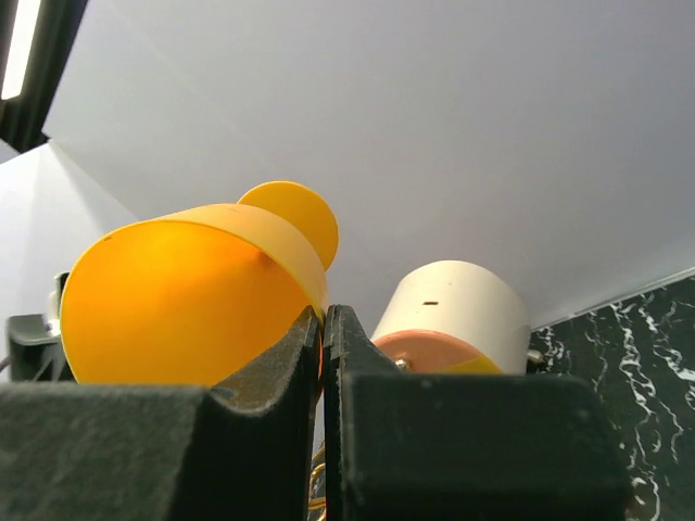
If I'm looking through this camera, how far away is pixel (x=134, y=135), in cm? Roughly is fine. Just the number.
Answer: 88
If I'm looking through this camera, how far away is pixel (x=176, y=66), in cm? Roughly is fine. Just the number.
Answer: 75
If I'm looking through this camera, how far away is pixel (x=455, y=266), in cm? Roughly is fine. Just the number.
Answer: 67
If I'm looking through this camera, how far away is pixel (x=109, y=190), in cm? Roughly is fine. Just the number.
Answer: 100
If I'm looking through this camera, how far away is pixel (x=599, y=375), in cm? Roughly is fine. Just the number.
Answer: 61
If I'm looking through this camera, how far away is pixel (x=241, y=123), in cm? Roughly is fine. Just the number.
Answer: 78
